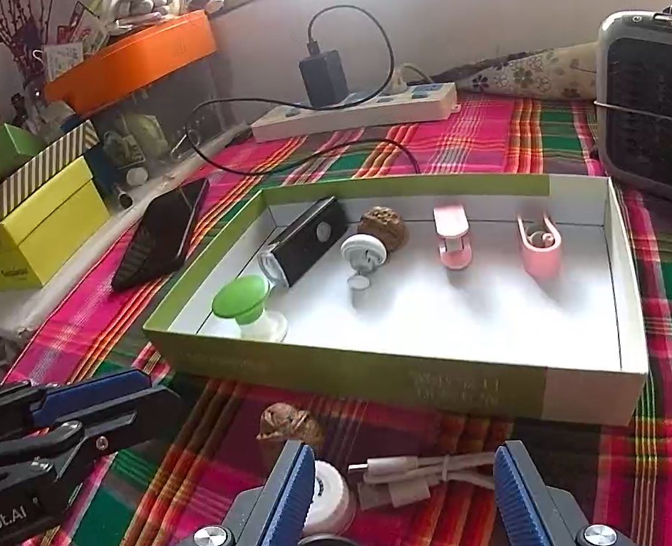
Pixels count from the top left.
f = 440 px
farther from lens, the spot at (x=363, y=202) or the spot at (x=44, y=154): The spot at (x=44, y=154)
viewer distance to the spot at (x=279, y=542): 3.1 inches
the spot at (x=360, y=130) z distance from camera: 19.2 inches
measured depth of the spot at (x=402, y=103): 18.0 inches
the spot at (x=219, y=490) camera depth: 6.8 inches
the spot at (x=360, y=130) distance from the spot at (x=279, y=542): 18.3 inches
